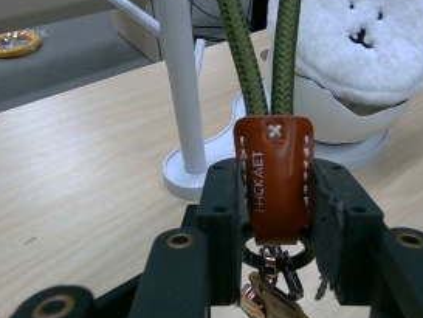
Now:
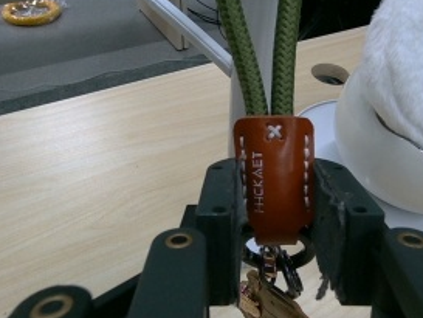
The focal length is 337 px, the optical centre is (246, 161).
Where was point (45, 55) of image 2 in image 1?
[30, 82]
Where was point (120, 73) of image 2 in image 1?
hidden
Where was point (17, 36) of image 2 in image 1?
[1, 68]
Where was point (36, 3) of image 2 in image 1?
[17, 36]
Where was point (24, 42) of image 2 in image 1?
[8, 73]
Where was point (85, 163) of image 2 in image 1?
[70, 140]
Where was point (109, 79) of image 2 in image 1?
hidden
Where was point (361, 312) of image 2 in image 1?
hidden
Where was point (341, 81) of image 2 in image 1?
hidden
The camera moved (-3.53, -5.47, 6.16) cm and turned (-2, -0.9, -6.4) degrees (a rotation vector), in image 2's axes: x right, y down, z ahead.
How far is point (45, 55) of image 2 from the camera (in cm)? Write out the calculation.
Match in image 1: (30, 82)
Lens distortion: small
Corrected for the turn = (30, 82) rotated by (2, 0.9, 6.4) degrees = (46, 47)
Shift in y = 47 - 55 = -8 px, too small to triangulate
Depth by eye: about 153.4 cm
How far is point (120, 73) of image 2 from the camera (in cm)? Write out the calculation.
Match in image 1: hidden, so can't triangulate
Depth by eye: about 148.7 cm
